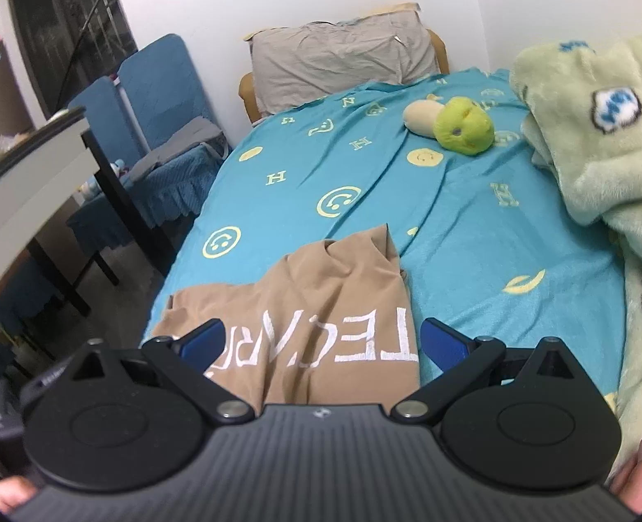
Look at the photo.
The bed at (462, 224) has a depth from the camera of 14.0 in.
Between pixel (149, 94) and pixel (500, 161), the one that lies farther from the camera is pixel (149, 94).
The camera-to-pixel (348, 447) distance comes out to 1.9 in.
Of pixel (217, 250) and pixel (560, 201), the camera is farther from pixel (217, 250).
